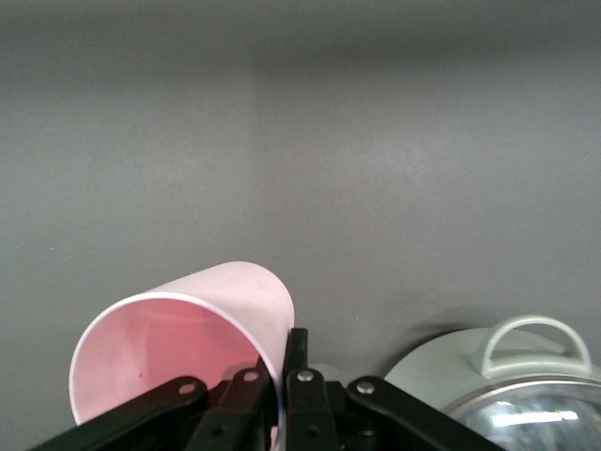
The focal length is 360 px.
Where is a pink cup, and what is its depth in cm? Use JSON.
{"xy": [203, 326], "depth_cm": 20.4}
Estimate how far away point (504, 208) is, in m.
0.365
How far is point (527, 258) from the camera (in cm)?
36.2
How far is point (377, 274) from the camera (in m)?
0.375
